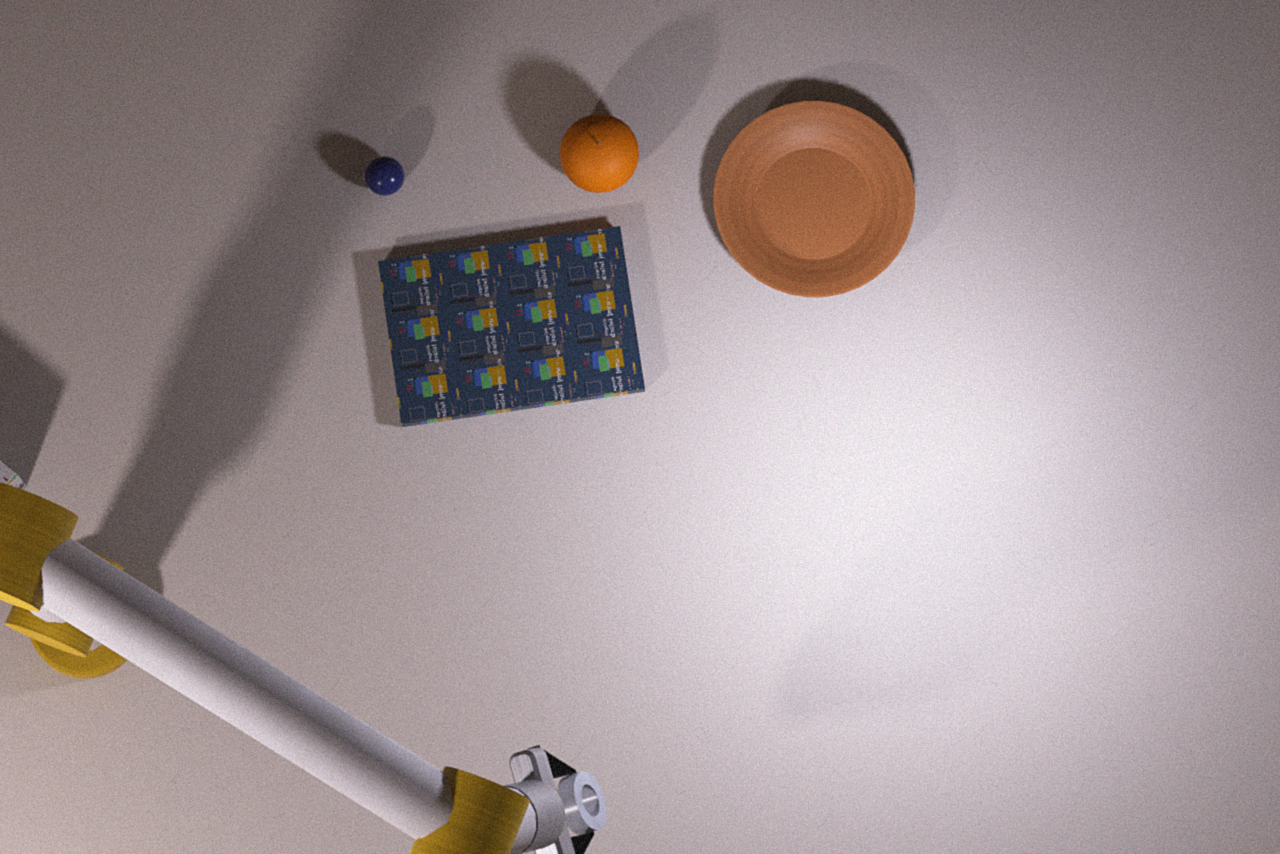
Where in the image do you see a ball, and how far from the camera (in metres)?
(384,176), 4.655 metres

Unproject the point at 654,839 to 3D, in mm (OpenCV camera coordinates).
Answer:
(14, 403, 4575)

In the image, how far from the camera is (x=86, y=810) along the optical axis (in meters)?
4.579

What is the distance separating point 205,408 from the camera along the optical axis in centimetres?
465.2

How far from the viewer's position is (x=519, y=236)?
468.4cm

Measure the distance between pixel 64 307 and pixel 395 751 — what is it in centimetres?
71.8

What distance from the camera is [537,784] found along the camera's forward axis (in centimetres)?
432.3

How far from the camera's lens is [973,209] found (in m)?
4.690

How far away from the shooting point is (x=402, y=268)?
466.0 cm

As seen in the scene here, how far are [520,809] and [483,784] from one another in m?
0.044

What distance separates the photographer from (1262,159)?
185.04 inches

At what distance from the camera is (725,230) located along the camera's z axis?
183.56 inches

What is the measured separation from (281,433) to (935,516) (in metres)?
0.653

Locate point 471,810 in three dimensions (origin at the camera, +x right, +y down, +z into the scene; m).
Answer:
(-0.151, 0.343, 4.193)

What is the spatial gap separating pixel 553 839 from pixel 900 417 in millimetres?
611
